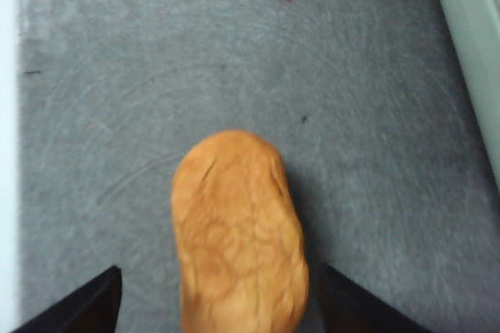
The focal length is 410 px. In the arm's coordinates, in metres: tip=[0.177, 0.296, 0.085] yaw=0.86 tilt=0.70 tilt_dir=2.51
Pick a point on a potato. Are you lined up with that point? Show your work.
Potato: at (236, 223)
Where the gripper would land if lowered straight down: (224, 283)
Error right in the image ≈ 0.003 m
Error up in the image ≈ 0.021 m
Image right, in the arm's axes = (cos(yaw), sin(yaw)) = (cos(0.86), sin(0.86)) = (0.652, 0.758)
Image up, in the arm's axes = (-sin(yaw), cos(yaw)) = (-0.758, 0.652)
Move = error right × image right + error up × image up = 0.003 × (0.652, 0.758) + 0.021 × (-0.758, 0.652) = (-0.014, 0.016) m
New position = tip + move = (0.177, 0.296) + (-0.014, 0.016) = (0.163, 0.312) m
Length of the move = √((-0.014)² + 0.016²) = 0.021 m
Lined up (within 0.02 m)? 0.021 ≥ 0.02, so no
